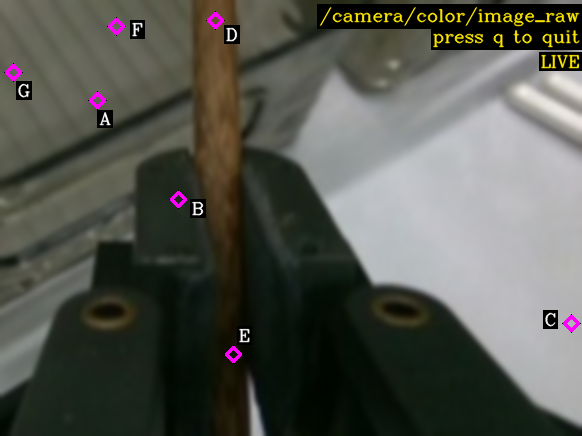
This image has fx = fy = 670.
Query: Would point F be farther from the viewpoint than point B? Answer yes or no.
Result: yes
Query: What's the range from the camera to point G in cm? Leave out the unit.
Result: 22.6
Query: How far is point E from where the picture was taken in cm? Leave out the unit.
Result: 9.0
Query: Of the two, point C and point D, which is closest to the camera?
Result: point D
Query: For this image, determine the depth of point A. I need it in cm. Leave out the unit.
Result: 23.0
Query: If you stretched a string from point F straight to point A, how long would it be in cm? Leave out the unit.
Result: 3.4
